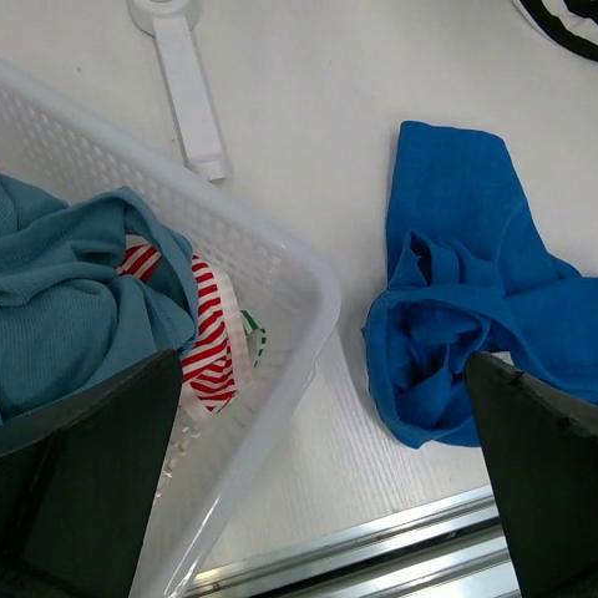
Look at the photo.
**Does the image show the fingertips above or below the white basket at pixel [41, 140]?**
The fingertips appear below the white basket at pixel [41, 140] in the image.

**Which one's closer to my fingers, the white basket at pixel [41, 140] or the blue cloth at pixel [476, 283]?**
The blue cloth is the closer one.

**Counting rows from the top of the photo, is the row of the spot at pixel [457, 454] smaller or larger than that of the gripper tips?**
The row number is larger for the spot at pixel [457, 454].

